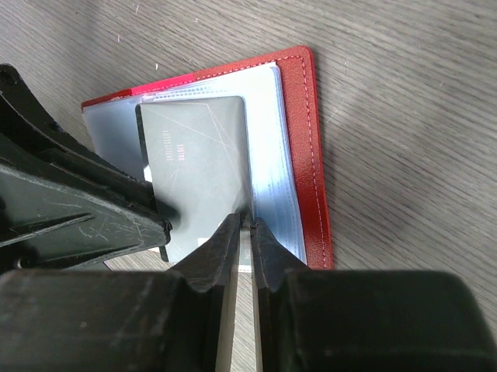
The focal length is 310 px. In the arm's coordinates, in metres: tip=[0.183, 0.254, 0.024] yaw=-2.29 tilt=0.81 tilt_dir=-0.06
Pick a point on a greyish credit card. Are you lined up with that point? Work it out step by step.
Greyish credit card: at (192, 139)
Where the gripper would land, going straight down: (244, 222)
Offset right in the image ~ -0.026 m
Offset up in the image ~ 0.039 m
Image right, in the arm's axes = (cos(yaw), sin(yaw)) = (cos(-2.29), sin(-2.29)) = (-0.659, -0.752)
Image up, in the arm's axes = (-sin(yaw), cos(yaw)) = (0.752, -0.659)
Move = offset right * image right + offset up * image up = -0.026 * (-0.659, -0.752) + 0.039 * (0.752, -0.659) = (0.046, -0.006) m
Goal = tip + move = (0.183, 0.254) + (0.046, -0.006) = (0.229, 0.248) m
Length of the move = sqrt(0.046**2 + (-0.006)**2) = 0.046 m
Lined up (within 0.02 m)? 0.046 >= 0.02, so no
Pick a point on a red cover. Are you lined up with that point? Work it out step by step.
Red cover: at (293, 61)
Where the gripper would land, going straight down: (244, 222)
Offset right in the image ~ 0.023 m
Offset up in the image ~ 0.073 m
Image right, in the arm's axes = (cos(yaw), sin(yaw)) = (cos(-2.29), sin(-2.29)) = (-0.659, -0.752)
Image up, in the arm's axes = (-sin(yaw), cos(yaw)) = (0.752, -0.659)
Move = offset right * image right + offset up * image up = 0.023 * (-0.659, -0.752) + 0.073 * (0.752, -0.659) = (0.040, -0.065) m
Goal = tip + move = (0.183, 0.254) + (0.040, -0.065) = (0.223, 0.189) m
Length of the move = sqrt(0.040**2 + (-0.065)**2) = 0.076 m
Lined up (within 0.02 m)? 0.076 >= 0.02, so no
